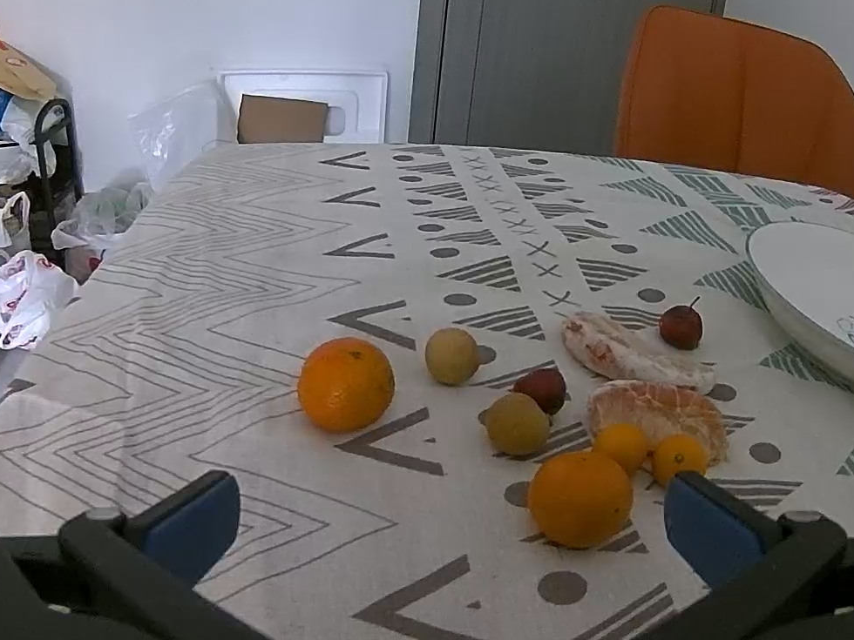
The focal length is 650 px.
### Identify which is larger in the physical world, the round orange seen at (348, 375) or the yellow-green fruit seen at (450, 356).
round orange

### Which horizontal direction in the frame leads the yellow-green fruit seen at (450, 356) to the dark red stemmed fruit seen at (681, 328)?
right

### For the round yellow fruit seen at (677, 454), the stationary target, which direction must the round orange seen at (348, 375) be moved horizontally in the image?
right

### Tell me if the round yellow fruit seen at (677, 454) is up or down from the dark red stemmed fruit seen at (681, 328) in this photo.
down

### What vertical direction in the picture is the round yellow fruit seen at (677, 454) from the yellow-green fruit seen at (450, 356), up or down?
down

